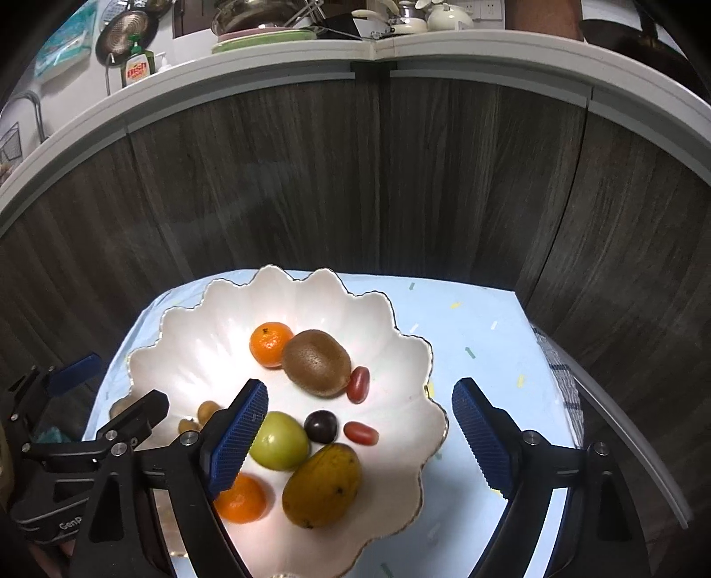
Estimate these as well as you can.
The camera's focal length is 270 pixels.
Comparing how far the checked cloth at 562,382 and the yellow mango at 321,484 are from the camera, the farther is the checked cloth.
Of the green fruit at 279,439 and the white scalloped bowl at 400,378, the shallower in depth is the green fruit.
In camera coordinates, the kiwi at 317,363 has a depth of 216mm.
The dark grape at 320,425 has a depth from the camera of 200mm.
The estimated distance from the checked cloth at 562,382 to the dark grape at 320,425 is 256mm.
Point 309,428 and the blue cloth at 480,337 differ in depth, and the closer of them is point 309,428.
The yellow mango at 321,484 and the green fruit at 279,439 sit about 44mm from each other.
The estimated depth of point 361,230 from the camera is 606mm.
